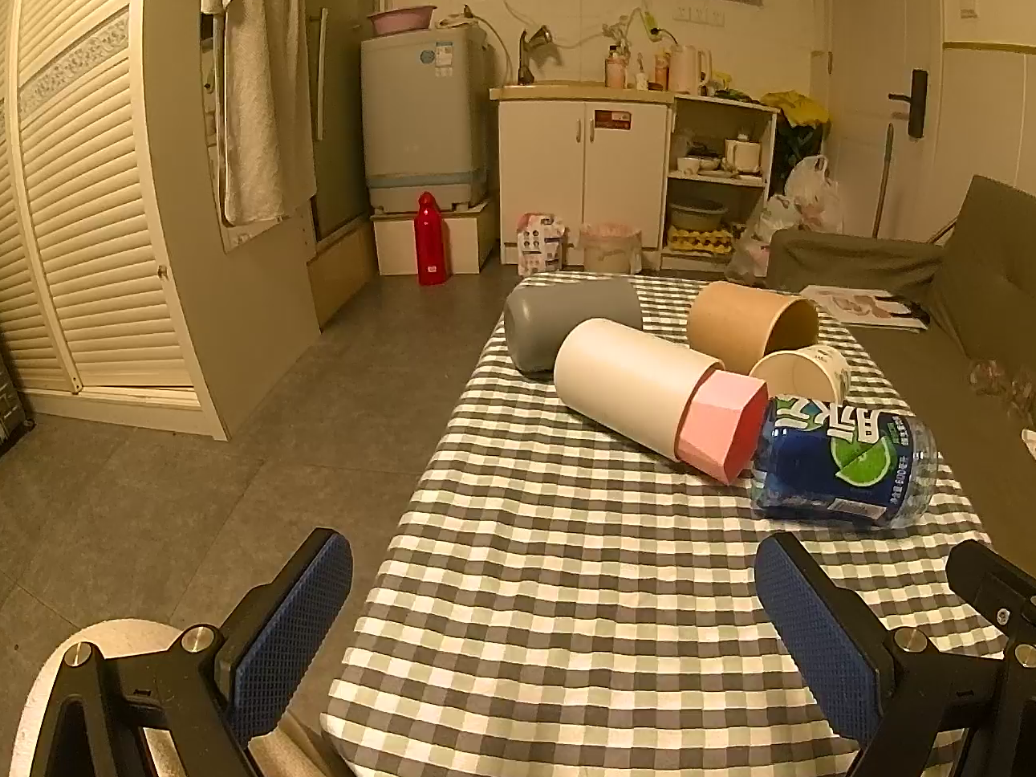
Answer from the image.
Sweeping your gaze down the frame from its upper edge, which would you notice first, the white cylinder near (625,379) or the red bottle near (429,227)? -> the red bottle
Reading the image from left to right, which do you come to first, the brown paper cup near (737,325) or the red bottle near (429,227)? -> the red bottle
If the gripper were lined up over the red bottle near (429,227) but meant to reach the brown paper cup, which way should it shift in the image, right or left? -> right
If the arm drove the camera straight at either of the brown paper cup or the red bottle near (429,227) at the same speed, which would leave less time to stop before impact? -> the brown paper cup
